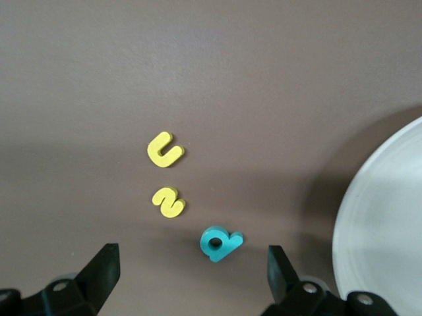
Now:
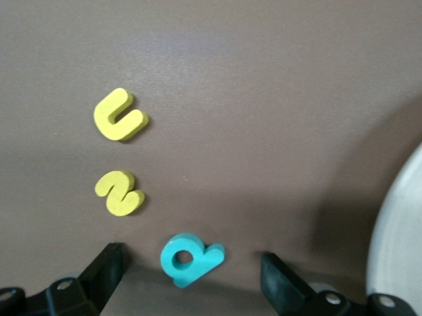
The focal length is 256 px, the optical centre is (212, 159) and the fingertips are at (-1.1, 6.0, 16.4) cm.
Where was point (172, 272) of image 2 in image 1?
[209, 252]
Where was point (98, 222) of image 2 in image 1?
[156, 223]
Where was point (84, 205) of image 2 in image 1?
[145, 211]
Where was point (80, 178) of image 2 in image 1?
[140, 194]
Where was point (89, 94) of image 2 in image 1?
[141, 135]
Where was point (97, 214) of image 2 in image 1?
[155, 217]
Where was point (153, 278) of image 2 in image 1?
[195, 257]
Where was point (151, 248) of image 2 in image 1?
[193, 237]
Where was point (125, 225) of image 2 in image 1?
[175, 223]
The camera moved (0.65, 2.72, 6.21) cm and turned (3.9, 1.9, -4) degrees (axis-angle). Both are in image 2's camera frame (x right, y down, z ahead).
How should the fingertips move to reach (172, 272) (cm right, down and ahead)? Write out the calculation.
In image 1: (209, 252)
Lens distortion: small
Without the rotation = (209, 252) rotated by (-3.9, -1.9, 4) degrees = (193, 272)
Disparity in x = 193 - 172 = 21 px
Pixels from centre = 193 - 212 = -19 px
Depth = (focal length * move right - pixels from centre * move ahead) / disparity = (256 * 0.65 - (-19) * 6.21) / 21 = (166.4 - (-117.99)) / 21 = 284.39 / 21 = 13.5 cm
Right of the camera = (x - centre x) * depth / focal length = (172 - 212) * 13.5 / 256 = -2.1 cm
Down from the camera = (y - centre y) * depth / focal length = (272 - 159) * 13.5 / 256 = 6.0 cm
Offset = (right, down, depth) - fingertips = (-2.1, 6.0, 13.5) - (-1.1, 6.0, 16.4) = (-1.0, 0.0, -2.9) cm
Would closing now pinch that exact spot? maybe
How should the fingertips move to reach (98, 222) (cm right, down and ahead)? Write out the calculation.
In image 1: (156, 223)
Lens distortion: small
Without the rotation = (156, 223) rotated by (-3.9, -1.9, 4) degrees = (141, 238)
Disparity in x = 141 - 98 = 43 px
Pixels from centre = 141 - 212 = -71 px
Depth = (focal length * move right - pixels from centre * move ahead) / disparity = (256 * 0.65 - (-71) * 6.21) / 43 = (166.4 - (-440.91)) / 43 = 607.31 / 43 = 14.1 cm
Right of the camera = (x - centre x) * depth / focal length = (98 - 212) * 14.1 / 256 = -6.3 cm
Down from the camera = (y - centre y) * depth / focal length = (222 - 159) * 14.1 / 256 = 3.5 cm
Offset = (right, down, depth) - fingertips = (-6.3, 3.5, 14.1) - (-1.1, 6.0, 16.4) = (-5.2, -2.5, -2.3) cm
Would closing now pinch that exact spot? no
